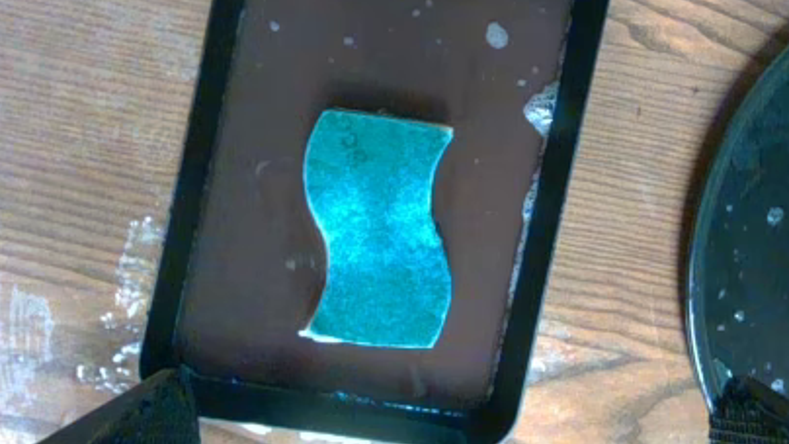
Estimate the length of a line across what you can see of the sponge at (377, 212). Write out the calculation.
True span ≈ 12.4 cm
Opposite edges: (376, 344), (379, 116)
Span in the image = √((379 - 376)² + (344 - 116)²) = 228 px
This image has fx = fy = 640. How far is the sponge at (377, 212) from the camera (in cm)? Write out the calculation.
Depth = focal length × true span / span in the image = 640 × 12.4 / 228 = 34.8 cm
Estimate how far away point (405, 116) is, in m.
0.346
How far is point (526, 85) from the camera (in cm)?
35.7
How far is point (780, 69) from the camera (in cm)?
37.2
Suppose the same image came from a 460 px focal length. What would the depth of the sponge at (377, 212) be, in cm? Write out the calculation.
Depth = focal length × true span / span in the image = 460 × 12.4 / 228 = 25.0 cm
